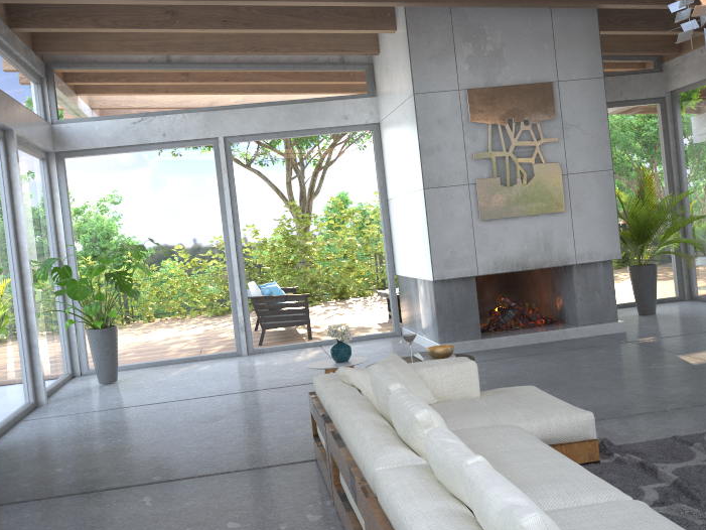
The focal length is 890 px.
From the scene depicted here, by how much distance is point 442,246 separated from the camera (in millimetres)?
9124

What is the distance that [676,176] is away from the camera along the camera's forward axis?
11.7 m

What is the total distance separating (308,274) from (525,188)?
3.14 meters

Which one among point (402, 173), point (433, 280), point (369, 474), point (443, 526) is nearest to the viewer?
point (443, 526)

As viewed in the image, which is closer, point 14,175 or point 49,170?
point 14,175

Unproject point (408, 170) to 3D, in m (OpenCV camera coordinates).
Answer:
(0.60, -1.03, 9.72)

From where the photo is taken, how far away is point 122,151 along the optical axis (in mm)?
10729

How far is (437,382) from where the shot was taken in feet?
17.2

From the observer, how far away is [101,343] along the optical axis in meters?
9.60

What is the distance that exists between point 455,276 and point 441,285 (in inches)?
7.9

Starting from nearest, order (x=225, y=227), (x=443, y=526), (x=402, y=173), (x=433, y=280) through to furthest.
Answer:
(x=443, y=526) → (x=433, y=280) → (x=402, y=173) → (x=225, y=227)

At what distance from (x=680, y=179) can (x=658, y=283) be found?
1.38 meters

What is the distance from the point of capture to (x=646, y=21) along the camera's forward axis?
32.4ft

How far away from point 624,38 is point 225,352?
626 centimetres

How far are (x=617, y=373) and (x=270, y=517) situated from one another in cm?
375

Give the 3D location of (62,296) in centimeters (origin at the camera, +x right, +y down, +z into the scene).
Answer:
(-343, 38, 1058)

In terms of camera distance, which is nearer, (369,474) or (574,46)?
(369,474)

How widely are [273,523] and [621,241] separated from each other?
7.67m

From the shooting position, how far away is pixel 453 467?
102 inches

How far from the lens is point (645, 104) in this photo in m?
11.6

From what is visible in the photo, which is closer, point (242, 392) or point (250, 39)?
point (242, 392)

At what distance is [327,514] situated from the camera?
4311 millimetres

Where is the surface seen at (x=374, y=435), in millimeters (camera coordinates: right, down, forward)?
(83, 669, 3506)
